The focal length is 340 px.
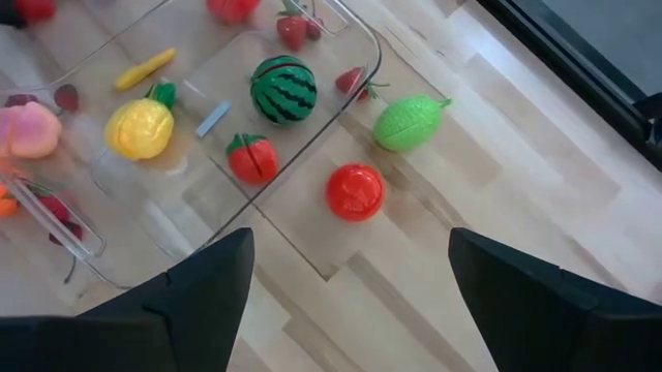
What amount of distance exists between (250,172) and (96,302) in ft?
0.58

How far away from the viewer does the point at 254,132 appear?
0.34m

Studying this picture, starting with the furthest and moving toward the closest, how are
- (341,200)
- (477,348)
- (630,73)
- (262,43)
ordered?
(630,73) > (262,43) > (477,348) > (341,200)

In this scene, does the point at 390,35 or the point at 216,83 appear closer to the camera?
the point at 216,83

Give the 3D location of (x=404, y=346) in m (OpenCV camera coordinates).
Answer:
(0.069, 0.151, 0.312)

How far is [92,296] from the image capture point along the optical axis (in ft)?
0.96

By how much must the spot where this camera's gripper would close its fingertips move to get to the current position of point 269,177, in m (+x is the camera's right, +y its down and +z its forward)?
(-0.066, -0.025, 0.200)

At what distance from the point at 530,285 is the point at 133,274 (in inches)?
12.67

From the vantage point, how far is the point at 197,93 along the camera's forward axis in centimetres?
34.2

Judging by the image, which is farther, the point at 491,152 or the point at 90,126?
the point at 491,152

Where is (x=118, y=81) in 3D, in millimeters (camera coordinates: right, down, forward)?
(-210, -102, 332)

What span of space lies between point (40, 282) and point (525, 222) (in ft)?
1.52

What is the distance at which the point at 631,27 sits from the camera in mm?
1521

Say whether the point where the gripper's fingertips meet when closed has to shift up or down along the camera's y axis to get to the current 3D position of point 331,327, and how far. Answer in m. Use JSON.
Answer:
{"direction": "down", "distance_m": 0.113}

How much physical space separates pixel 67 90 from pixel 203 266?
1.160ft

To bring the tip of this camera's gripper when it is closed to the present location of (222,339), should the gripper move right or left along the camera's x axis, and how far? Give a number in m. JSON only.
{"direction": "left", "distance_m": 0.036}

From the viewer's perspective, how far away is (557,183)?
365 mm

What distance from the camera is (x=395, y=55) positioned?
377mm

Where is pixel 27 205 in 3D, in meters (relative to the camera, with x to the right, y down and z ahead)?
(-0.271, 0.019, 0.298)

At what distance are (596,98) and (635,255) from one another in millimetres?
178

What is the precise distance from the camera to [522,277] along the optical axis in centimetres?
7.4

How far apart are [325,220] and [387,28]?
23.1cm

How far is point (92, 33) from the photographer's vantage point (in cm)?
34.3

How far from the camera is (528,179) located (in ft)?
1.19

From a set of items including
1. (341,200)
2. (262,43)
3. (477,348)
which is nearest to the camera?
(341,200)

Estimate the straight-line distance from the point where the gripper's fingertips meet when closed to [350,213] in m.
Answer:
0.19
